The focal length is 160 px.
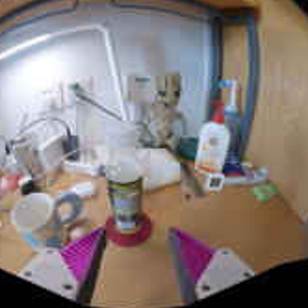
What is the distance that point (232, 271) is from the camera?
0.209 feet

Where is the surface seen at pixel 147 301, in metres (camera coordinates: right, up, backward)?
(-0.001, -0.205, -0.154)

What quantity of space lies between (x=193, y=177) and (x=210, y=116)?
0.294 metres

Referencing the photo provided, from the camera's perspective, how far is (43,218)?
0.225 meters

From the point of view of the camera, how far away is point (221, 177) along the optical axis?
35.2 centimetres

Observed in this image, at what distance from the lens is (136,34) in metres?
0.397

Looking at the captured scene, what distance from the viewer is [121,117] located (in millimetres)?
504

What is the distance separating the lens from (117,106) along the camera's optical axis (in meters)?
0.483

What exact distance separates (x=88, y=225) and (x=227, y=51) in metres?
0.661

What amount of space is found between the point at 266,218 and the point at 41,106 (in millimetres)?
676

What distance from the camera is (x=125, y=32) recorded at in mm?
384

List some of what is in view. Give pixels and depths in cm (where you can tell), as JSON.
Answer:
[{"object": "figurine", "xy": [162, 112], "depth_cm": 39.8}, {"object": "red coaster", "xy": [130, 240], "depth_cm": 24.4}, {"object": "clear glass", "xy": [123, 147]}, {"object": "wire rack", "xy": [30, 153]}, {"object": "wooden table", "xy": [280, 227]}, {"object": "white mug", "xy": [43, 218]}]

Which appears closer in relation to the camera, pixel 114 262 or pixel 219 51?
pixel 114 262

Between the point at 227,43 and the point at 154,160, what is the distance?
49.4 cm

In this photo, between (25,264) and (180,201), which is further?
(180,201)

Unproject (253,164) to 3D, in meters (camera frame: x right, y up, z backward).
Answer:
(0.320, -0.027, -0.447)

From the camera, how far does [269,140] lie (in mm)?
371

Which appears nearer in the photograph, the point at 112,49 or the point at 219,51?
the point at 112,49
